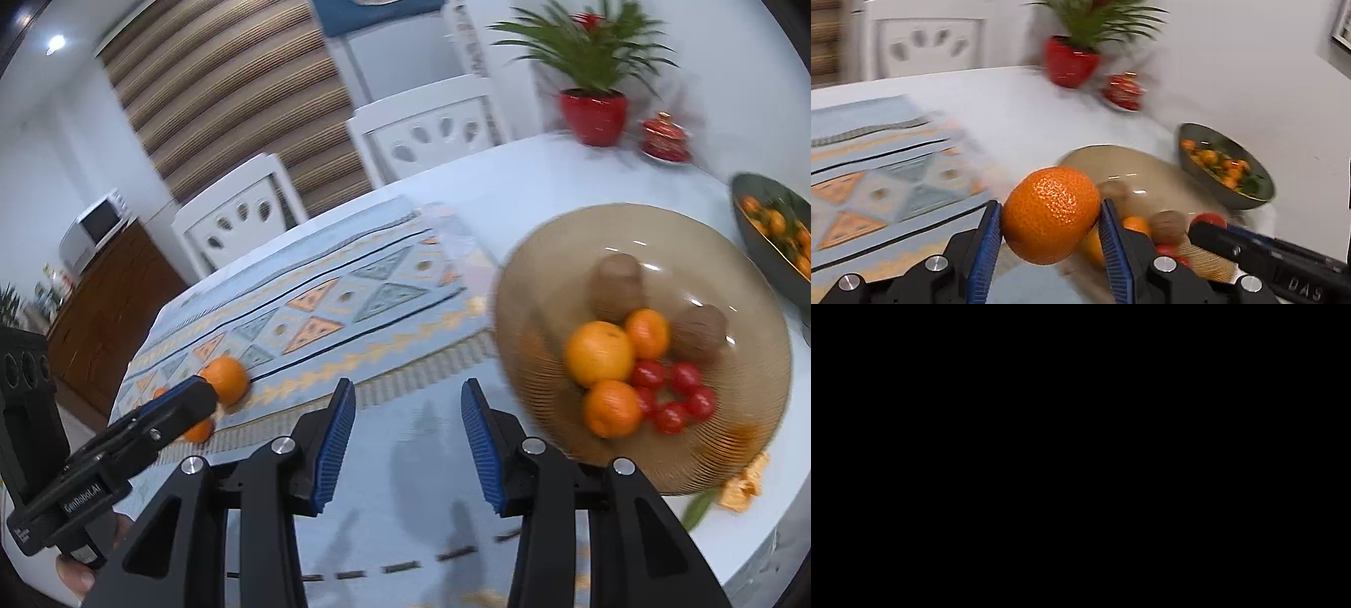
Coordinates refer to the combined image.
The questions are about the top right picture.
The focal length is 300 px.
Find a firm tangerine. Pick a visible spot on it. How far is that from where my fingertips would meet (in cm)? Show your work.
Where the fingertips would meet: at (1047, 212), depth: about 13.1 cm
Firm tangerine: at (1052, 221), depth: about 10.6 cm
Forward = object depth - fingertip depth = 10.6 - 13.1 = -2.5 cm
Right of the fingertips: about 0.1 cm
Down from the fingertips: about -0.3 cm
Distance = sqrt(forward^2 + right^2 + down^2) = sqrt((-2.5)^2 + 0.1^2 + (-0.3)^2) = 2.5 cm
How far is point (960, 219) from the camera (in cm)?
32.4
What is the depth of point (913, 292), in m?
0.06
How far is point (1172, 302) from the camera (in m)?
0.06
